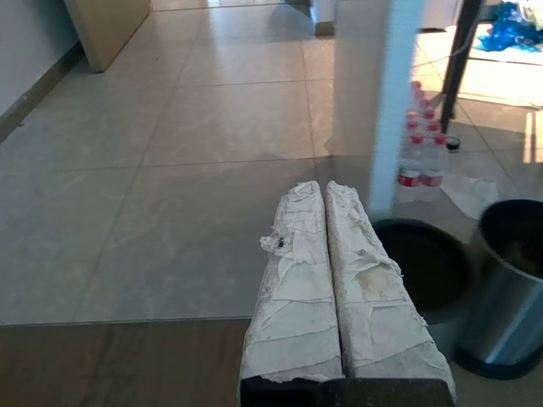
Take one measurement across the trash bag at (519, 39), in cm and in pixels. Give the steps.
True size: about 26.6 cm
Opposite edges: (493, 24), (539, 51)
Apparent size = sqrt((539 - 493)^2 + (51 - 24)^2) = 53 px
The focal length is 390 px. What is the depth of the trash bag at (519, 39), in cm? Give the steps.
Depth = focal length * true size / apparent size = 390 * 26.6 / 53 = 195.7 cm
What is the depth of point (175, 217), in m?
1.155
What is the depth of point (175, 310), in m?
0.921
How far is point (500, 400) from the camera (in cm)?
75.6
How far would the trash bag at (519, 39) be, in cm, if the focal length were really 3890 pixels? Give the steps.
Depth = focal length * true size / apparent size = 3890 * 26.6 / 53 = 1952.3 cm
